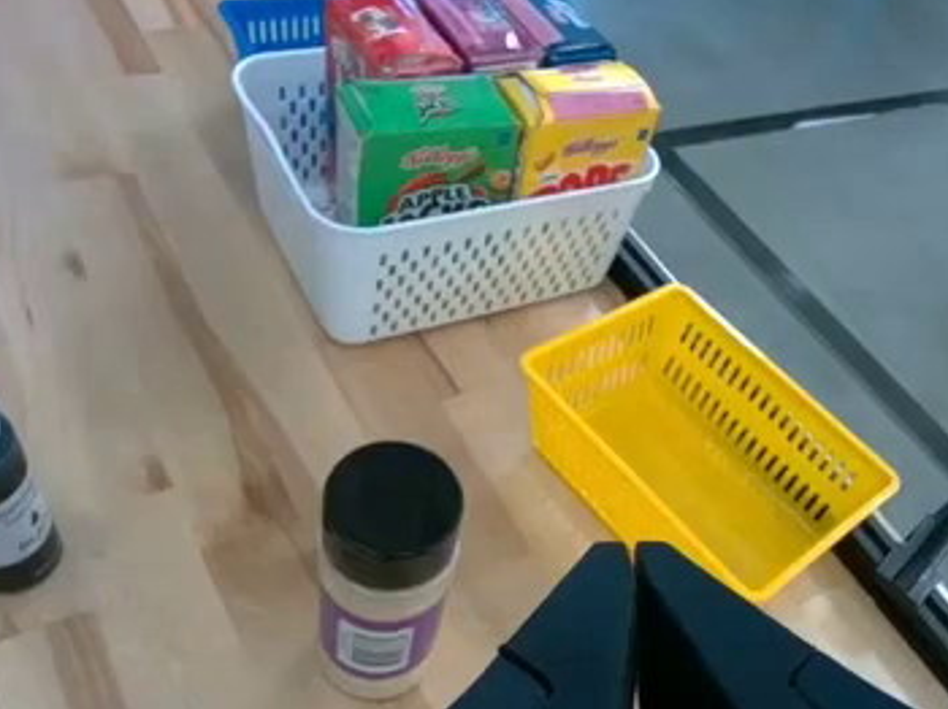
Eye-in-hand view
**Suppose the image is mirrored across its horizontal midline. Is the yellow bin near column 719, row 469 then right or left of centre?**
Right

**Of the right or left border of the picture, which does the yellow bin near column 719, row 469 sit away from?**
Left

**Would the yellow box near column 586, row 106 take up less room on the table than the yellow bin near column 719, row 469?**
Yes

